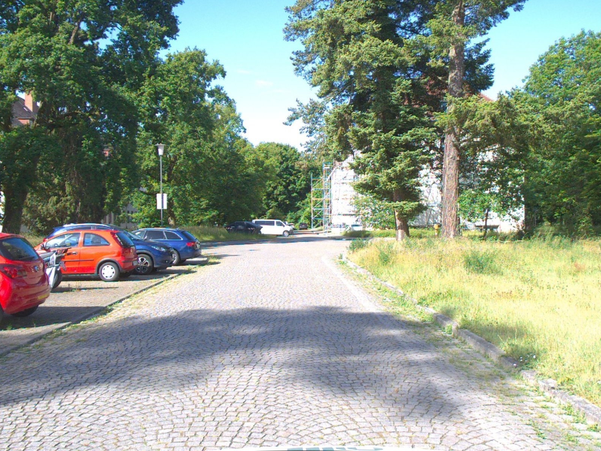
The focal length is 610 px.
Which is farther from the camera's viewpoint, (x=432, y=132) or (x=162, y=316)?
(x=432, y=132)

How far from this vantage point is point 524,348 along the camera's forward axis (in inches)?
270

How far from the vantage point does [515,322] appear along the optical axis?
8.16m

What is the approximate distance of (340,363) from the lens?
6883 millimetres

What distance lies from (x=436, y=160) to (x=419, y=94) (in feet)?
18.4

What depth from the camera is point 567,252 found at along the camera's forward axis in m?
21.2

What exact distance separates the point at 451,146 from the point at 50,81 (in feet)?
75.1

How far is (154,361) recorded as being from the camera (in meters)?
6.85

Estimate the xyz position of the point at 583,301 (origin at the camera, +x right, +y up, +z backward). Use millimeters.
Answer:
(4786, -1219, -10230)

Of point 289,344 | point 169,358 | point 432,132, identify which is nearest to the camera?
point 169,358

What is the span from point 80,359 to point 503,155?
25.8 m

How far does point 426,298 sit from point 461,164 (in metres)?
27.2

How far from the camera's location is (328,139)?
3421 cm

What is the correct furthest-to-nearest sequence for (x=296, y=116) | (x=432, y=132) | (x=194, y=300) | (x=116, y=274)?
1. (x=296, y=116)
2. (x=432, y=132)
3. (x=116, y=274)
4. (x=194, y=300)

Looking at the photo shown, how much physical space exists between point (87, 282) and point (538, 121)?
20692mm

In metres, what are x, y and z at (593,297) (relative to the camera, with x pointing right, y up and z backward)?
(5.29, -1.24, -10.93)

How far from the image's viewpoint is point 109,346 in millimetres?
7887

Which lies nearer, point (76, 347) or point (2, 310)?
point (76, 347)

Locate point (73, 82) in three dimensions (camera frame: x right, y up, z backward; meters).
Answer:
(-13.21, 7.88, -35.23)

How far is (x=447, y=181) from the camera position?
103 ft

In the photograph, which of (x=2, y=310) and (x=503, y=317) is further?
(x=2, y=310)

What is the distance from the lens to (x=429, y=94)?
35059 millimetres

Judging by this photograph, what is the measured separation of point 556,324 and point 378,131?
26.4 meters
